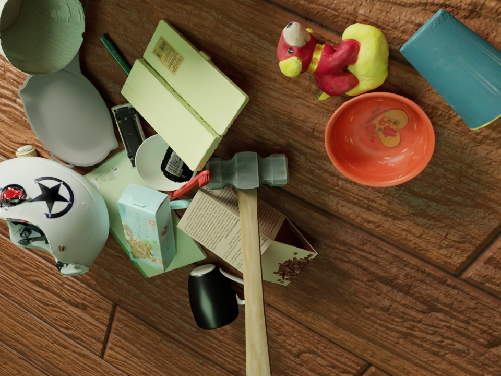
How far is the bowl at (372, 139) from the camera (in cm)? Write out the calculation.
Endpoints: (324, 139), (435, 139)
Real size ~ 14.3 cm
Apparent size = 435 - 324 = 111 px
Focal length ~ 480 px
Depth = focal length * real size / apparent size = 480 * 14.3 / 111 = 61.8 cm
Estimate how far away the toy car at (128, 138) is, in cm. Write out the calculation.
Endpoints: (114, 106), (135, 166)
Real size ~ 10.7 cm
Apparent size = sqrt((135 - 114)**2 + (166 - 106)**2) = 64 px
Depth = focal length * real size / apparent size = 480 * 10.7 / 64 = 80.2 cm
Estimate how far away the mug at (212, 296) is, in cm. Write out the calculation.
Endpoints: (213, 263), (213, 329)
Real size ~ 12.1 cm
Apparent size = 329 - 263 = 66 px
Depth = focal length * real size / apparent size = 480 * 12.1 / 66 = 88.0 cm
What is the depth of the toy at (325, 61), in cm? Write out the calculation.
Endpoints: (277, 58), (388, 58)
Real size ~ 13.8 cm
Apparent size = 388 - 277 = 111 px
Depth = focal length * real size / apparent size = 480 * 13.8 / 111 = 59.7 cm
